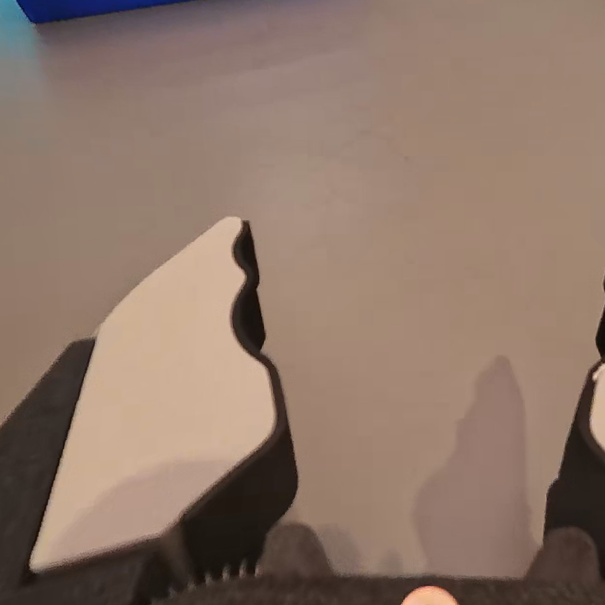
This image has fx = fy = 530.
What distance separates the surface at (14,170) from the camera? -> It's 34.0 cm away.
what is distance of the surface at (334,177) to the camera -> Maybe 30.2 cm.
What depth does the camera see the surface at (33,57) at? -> About 41.2 cm.
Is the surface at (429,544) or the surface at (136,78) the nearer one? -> The surface at (429,544) is closer.
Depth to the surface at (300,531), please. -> It's about 6.4 cm away.
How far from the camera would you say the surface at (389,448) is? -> Close to 20.9 cm.
